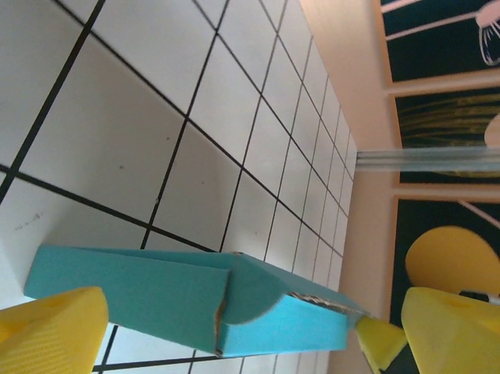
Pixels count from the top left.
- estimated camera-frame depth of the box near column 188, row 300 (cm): 11.6
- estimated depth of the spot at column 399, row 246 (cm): 73.5
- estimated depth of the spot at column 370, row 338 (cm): 24.5
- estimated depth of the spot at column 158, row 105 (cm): 24.4
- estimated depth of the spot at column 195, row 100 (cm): 27.9
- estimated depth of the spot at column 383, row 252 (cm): 74.2
